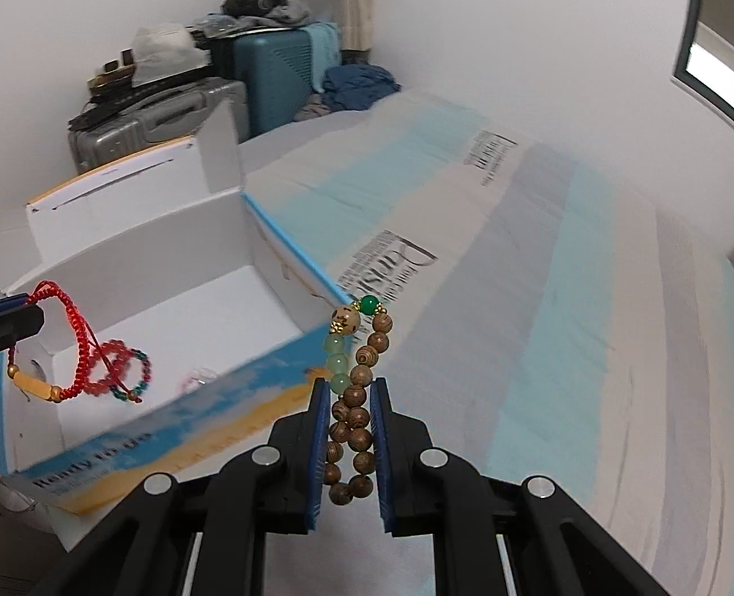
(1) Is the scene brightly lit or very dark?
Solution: Brightly lit
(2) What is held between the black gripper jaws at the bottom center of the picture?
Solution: A brown and green beaded bracelet
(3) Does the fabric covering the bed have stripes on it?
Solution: Yes, the fabric has wide stripes.
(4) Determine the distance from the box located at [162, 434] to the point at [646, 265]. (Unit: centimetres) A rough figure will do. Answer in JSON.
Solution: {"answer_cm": 91}
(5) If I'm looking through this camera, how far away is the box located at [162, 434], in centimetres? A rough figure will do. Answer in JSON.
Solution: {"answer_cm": 22}
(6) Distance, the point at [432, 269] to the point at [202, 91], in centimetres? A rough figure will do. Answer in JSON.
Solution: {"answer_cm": 68}
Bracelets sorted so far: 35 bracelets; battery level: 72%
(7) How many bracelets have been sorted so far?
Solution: 35 bracelets
